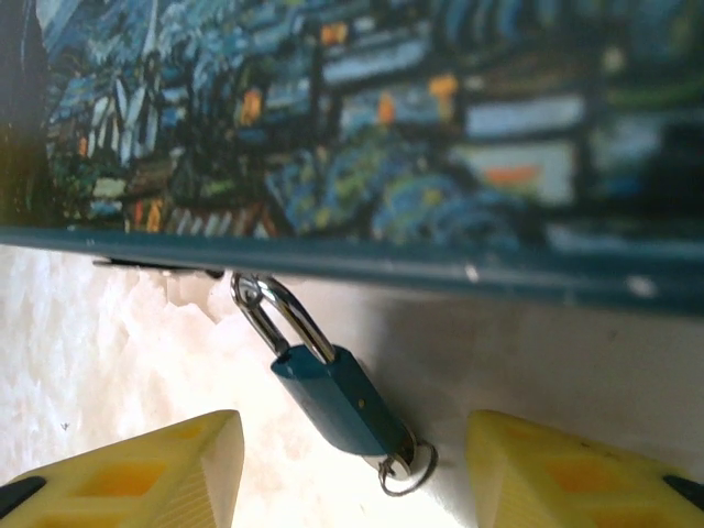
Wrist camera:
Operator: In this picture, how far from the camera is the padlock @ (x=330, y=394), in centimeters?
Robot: 8.7 centimeters
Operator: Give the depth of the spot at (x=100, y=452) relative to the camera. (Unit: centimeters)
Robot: 7.2 centimeters
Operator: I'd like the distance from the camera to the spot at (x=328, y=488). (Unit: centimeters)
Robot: 12.1 centimeters
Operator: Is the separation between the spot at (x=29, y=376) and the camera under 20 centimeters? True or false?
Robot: false
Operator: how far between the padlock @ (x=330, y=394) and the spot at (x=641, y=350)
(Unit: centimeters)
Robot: 6.1 centimeters
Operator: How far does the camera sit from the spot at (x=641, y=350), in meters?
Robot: 0.082 meters
